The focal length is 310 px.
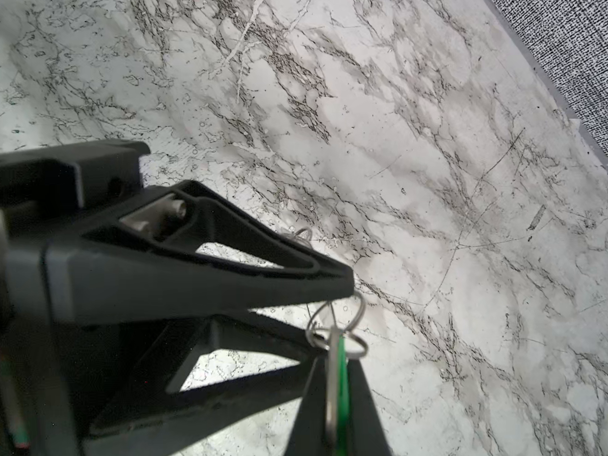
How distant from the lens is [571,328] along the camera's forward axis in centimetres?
40.4

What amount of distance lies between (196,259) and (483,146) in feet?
1.403

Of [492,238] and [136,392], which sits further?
[492,238]

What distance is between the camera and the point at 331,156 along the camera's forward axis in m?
0.373

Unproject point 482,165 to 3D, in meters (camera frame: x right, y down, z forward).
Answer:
(0.246, -0.081, 0.395)

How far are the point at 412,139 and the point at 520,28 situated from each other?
264 millimetres

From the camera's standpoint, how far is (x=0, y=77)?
1.113ft

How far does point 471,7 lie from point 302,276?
1.624 feet

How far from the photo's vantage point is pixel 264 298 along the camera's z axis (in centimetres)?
9.8

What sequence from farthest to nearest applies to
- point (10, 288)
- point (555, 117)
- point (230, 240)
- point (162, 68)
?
point (555, 117) > point (162, 68) > point (230, 240) > point (10, 288)

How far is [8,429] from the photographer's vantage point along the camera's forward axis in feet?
0.305

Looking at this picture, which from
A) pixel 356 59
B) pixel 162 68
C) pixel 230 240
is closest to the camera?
pixel 230 240

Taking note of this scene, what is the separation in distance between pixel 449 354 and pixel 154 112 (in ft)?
1.446

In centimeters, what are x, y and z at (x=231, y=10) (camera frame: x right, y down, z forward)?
(-8.6, -24.6, 36.4)

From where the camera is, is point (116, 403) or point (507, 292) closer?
point (116, 403)

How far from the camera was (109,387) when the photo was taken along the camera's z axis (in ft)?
0.355

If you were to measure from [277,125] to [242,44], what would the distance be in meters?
0.100

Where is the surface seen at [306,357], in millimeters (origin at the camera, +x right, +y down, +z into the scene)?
(2, 46, 124)

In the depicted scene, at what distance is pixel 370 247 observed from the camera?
37.6cm

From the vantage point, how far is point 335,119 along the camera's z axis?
37.4cm

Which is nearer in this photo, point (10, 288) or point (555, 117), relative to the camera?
point (10, 288)

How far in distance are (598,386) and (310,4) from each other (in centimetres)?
62.5

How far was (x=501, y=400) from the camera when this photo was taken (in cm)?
39.1
